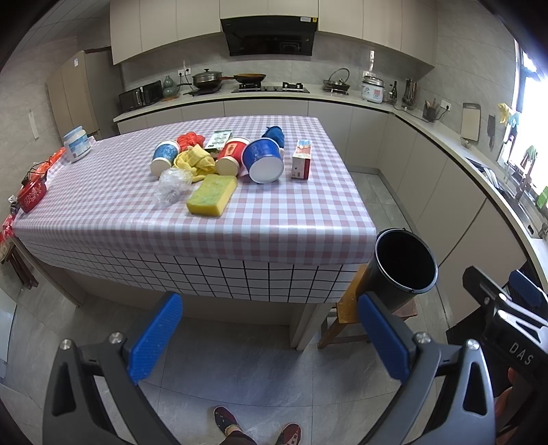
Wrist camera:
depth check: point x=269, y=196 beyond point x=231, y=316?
no
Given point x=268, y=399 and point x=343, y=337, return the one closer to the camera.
point x=268, y=399
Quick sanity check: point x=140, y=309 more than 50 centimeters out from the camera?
yes
